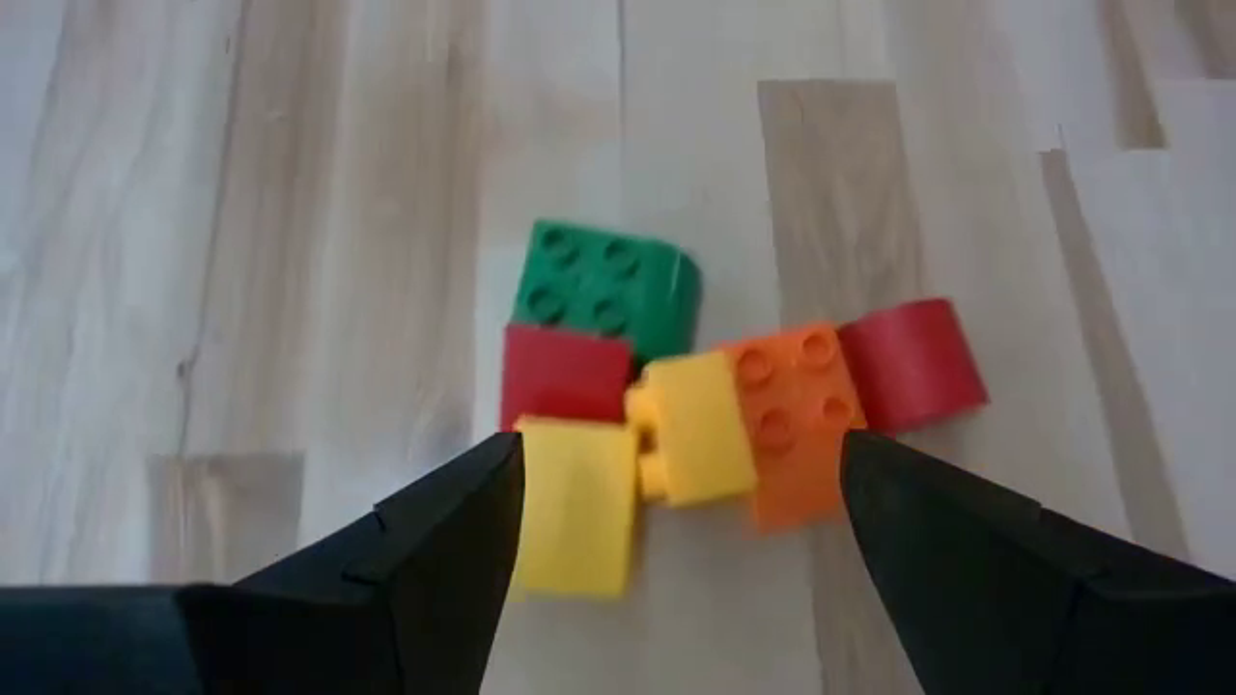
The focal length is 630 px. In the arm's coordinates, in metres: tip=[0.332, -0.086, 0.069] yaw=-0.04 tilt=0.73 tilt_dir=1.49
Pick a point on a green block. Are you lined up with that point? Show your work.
Green block: pixel (607, 282)
Going straight down, the gripper lands at: (665, 490)
Error right in the picture ≈ -0.013 m
Error up in the picture ≈ 0.054 m
Picture right, in the arm's axes = (cos(yaw), sin(yaw)) = (cos(-0.04), sin(-0.04)) = (0.999, -0.040)
Picture up, in the arm's axes = (-sin(yaw), cos(yaw)) = (0.040, 0.999)
Move = error right × picture right + error up × picture up = -0.013 × (0.999, -0.040) + 0.054 × (0.040, 0.999) = (-0.011, 0.054) m
Goal = tip + move = (0.332, -0.086) + (-0.011, 0.054) = (0.321, -0.032) m
Length of the move = √((-0.011)² + 0.054²) = 0.055 m
Lined up (within 0.02 m)? 0.055 ≥ 0.02, so no
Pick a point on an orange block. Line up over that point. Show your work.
Orange block: pixel (800, 406)
Going straight down, the gripper lands at: (665, 490)
Error right in the picture ≈ 0.035 m
Error up in the picture ≈ 0.022 m
Picture right, in the arm's axes = (cos(yaw), sin(yaw)) = (cos(-0.04), sin(-0.04)) = (0.999, -0.040)
Picture up, in the arm's axes = (-sin(yaw), cos(yaw)) = (0.040, 0.999)
Move = error right × picture right + error up × picture up = 0.035 × (0.999, -0.040) + 0.022 × (0.040, 0.999) = (0.036, 0.021) m
Goal = tip + move = (0.332, -0.086) + (0.036, 0.021) = (0.368, -0.065) m
Length of the move = √(0.036² + 0.021²) = 0.042 m
Already lined up (within 0.02 m)? 0.042 ≥ 0.02, so no
